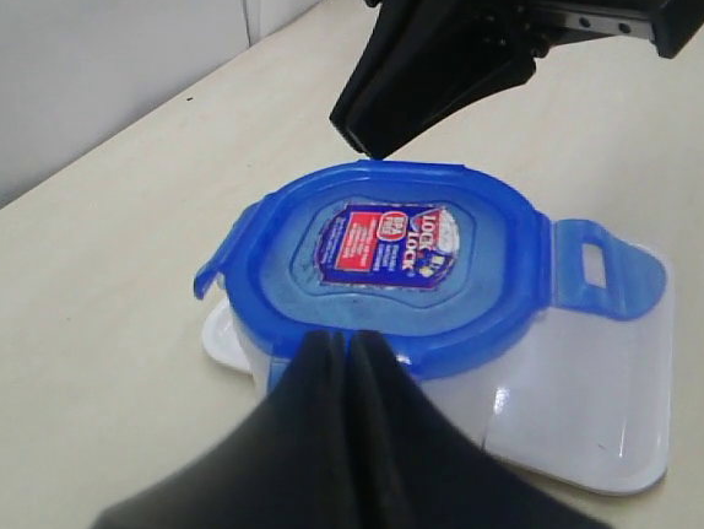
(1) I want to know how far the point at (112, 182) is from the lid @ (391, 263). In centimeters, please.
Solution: 44.1
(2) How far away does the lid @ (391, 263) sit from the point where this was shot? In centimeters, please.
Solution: 16.1
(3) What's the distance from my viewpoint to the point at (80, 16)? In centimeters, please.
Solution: 54.6
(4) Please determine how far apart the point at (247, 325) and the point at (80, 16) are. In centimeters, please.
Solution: 51.3
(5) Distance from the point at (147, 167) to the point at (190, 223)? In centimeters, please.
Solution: 11.1
